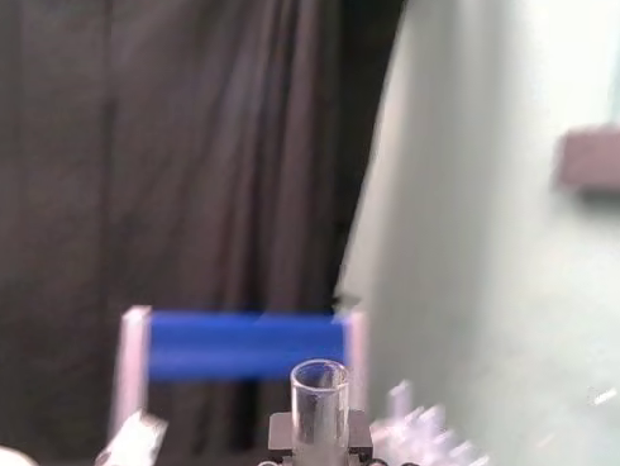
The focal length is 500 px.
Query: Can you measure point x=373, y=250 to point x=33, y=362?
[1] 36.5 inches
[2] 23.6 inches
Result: [1] 36.5 inches
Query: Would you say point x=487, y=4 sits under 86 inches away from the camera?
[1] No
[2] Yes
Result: [2] Yes
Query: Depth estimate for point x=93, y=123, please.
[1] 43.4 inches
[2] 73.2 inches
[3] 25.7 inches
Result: [1] 43.4 inches
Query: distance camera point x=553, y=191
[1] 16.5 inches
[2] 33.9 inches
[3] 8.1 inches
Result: [2] 33.9 inches
